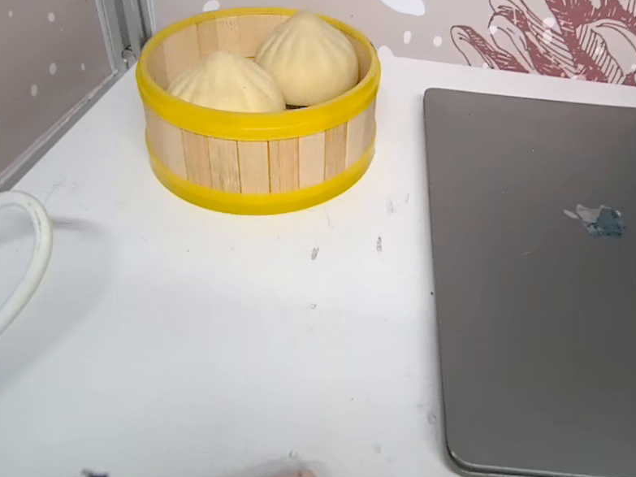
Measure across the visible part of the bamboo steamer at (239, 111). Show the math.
Real span ≈ 14.3 cm
Edge pixels: (144, 111), (376, 111)
Span in the image = 376 − 144 = 232 px
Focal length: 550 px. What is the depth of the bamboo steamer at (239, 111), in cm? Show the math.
Depth = focal length × real span / span in the image = 550 × 14.3 / 232 = 33.9 cm
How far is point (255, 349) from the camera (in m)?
0.269
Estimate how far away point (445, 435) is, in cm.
23.0
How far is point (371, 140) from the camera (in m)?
0.380
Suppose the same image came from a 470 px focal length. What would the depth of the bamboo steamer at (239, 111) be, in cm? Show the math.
Depth = focal length × real span / span in the image = 470 × 14.3 / 232 = 29.0 cm
